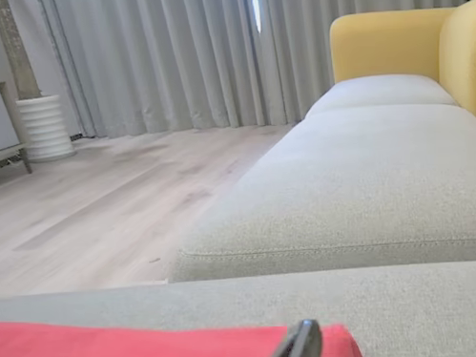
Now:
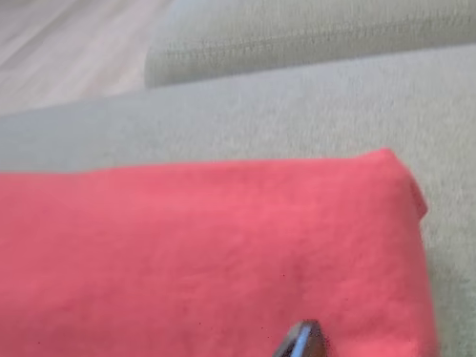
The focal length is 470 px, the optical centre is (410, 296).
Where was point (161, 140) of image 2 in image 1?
[199, 317]
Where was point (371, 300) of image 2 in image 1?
out of view
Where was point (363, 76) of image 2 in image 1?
[336, 283]
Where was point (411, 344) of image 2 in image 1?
out of view
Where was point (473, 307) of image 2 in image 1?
out of view
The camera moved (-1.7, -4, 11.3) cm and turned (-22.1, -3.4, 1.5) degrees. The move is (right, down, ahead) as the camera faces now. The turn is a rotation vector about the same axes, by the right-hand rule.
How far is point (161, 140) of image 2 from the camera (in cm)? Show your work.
Same point in image 1: (199, 317)
Lens distortion: small
With the camera's turn undone = (199, 317) rotated by (22.1, 3.4, -1.5) degrees = (219, 137)
Shift in x = 219 - 161 = 58 px
Pixels from centre = 219 - 410 = -191 px
Depth = (focal length * move right - pixels from centre * move ahead) / shift = (470 * (-1.7) - (-191) * 11.3) / 58 = (-799 - (-2158.3)) / 58 = 1359.3 / 58 = 23.4 cm
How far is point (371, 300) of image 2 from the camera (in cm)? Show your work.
Same point in image 1: out of view, so can't triangulate
Depth by eye ~ 10.9 cm
